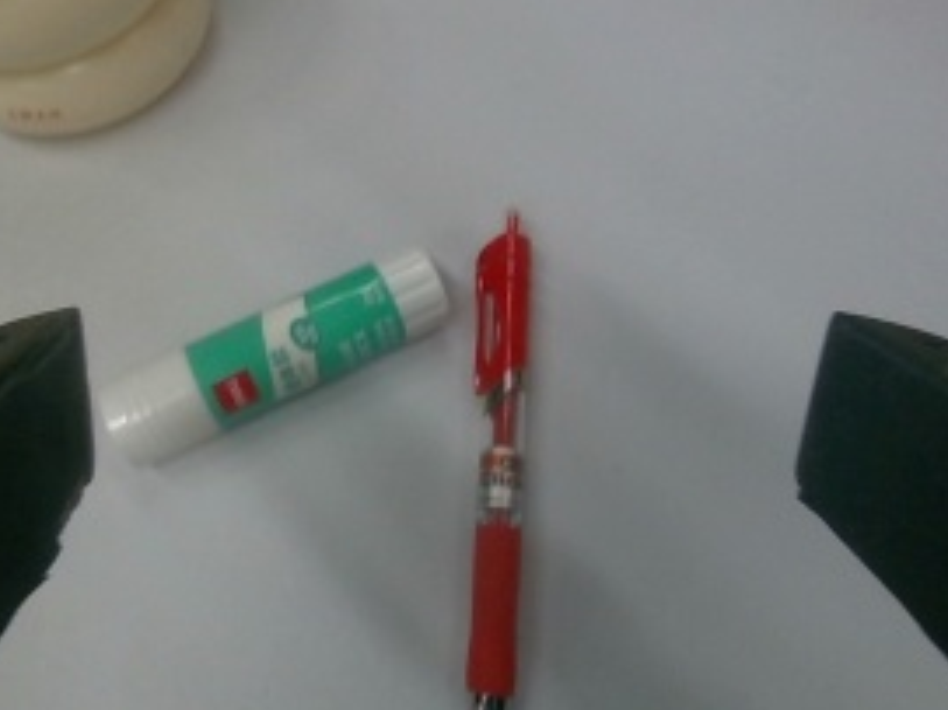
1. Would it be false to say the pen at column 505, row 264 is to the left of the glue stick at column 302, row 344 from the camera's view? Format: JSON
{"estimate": "yes"}
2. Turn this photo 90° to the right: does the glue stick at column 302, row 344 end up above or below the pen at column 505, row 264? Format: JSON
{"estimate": "above"}
